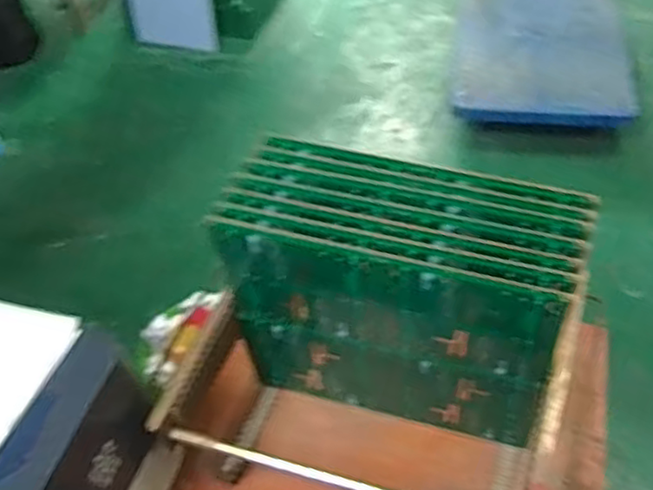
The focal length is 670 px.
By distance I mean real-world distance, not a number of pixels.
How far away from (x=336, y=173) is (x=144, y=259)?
3.939 feet

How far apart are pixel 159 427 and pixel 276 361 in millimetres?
263

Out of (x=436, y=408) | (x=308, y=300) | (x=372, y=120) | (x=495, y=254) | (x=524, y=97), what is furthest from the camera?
(x=372, y=120)

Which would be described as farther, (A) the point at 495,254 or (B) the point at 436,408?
(B) the point at 436,408

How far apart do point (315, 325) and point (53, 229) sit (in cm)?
165.7

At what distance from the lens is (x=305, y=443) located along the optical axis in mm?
1081

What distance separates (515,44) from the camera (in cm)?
234.4

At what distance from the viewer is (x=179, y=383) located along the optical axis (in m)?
0.911

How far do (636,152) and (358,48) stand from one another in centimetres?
117.7

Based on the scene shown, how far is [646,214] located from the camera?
1919mm

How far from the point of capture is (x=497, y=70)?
2.225 meters

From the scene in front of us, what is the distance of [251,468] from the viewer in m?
1.047

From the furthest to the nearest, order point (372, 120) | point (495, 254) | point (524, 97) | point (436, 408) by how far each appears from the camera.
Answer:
point (372, 120), point (524, 97), point (436, 408), point (495, 254)

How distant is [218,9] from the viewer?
270.4 centimetres

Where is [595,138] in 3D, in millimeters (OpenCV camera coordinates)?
(947, -375, 2302)

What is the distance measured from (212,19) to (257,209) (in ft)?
6.781

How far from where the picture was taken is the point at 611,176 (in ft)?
6.928

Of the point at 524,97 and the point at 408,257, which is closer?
the point at 408,257

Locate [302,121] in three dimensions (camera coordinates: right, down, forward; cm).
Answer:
(-8.1, -44.4, 249.8)

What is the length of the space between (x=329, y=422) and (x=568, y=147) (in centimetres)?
158.3

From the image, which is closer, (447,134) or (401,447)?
(401,447)

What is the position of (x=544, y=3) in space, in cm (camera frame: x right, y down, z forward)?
(77.4, -85.5, 236.4)

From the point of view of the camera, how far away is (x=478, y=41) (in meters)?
2.427
